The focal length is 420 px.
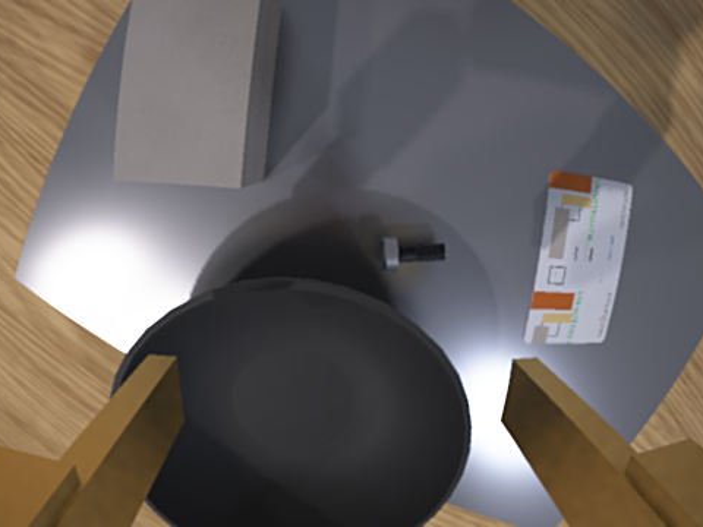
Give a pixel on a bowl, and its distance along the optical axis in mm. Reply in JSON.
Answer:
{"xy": [305, 410], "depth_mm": 198}

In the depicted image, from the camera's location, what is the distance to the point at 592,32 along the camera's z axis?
169mm

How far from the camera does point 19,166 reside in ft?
0.537

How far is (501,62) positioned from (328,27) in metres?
0.078

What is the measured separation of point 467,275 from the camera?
0.628 ft

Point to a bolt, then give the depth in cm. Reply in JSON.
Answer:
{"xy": [409, 253], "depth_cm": 17.6}

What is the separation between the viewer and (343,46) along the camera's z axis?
0.164m

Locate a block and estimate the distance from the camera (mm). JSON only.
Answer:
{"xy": [196, 91], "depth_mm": 115}

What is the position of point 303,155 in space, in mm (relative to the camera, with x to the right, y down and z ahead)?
(-20, -45, 174)

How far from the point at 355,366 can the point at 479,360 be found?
0.207 feet

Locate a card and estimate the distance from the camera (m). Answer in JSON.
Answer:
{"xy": [579, 259], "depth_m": 0.193}

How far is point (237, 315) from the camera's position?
17.3cm

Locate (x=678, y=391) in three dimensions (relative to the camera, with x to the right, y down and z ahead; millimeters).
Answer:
(230, 87, 226)

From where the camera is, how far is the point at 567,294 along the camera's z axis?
0.646 ft

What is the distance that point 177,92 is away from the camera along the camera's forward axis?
0.374ft

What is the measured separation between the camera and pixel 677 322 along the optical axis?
8.26 inches

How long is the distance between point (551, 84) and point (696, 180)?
116mm

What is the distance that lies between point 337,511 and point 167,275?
0.480 feet
